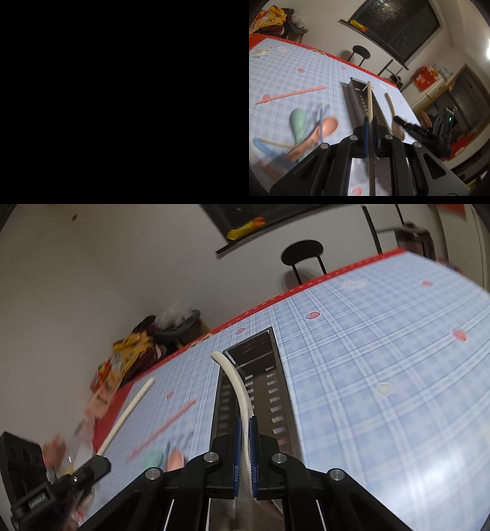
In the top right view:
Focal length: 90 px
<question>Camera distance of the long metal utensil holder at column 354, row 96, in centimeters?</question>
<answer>29.6</answer>
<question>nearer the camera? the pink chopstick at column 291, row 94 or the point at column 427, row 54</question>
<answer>pink chopstick at column 291, row 94</answer>
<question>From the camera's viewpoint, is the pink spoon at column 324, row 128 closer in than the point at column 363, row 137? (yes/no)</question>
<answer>No.</answer>
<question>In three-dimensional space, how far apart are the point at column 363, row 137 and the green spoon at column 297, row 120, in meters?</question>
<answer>0.147</answer>
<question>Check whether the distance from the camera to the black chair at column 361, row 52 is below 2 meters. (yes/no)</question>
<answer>Yes.</answer>
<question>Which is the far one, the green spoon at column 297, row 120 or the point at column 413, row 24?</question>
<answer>point at column 413, row 24</answer>
